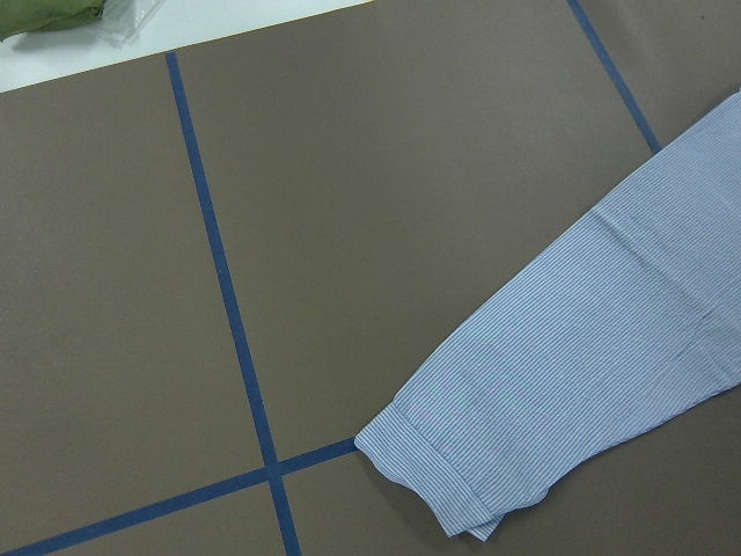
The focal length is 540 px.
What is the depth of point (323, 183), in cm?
47.0
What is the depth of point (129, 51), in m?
0.625
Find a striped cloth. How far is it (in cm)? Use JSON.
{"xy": [614, 335], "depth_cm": 42.9}
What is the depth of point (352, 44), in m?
0.519
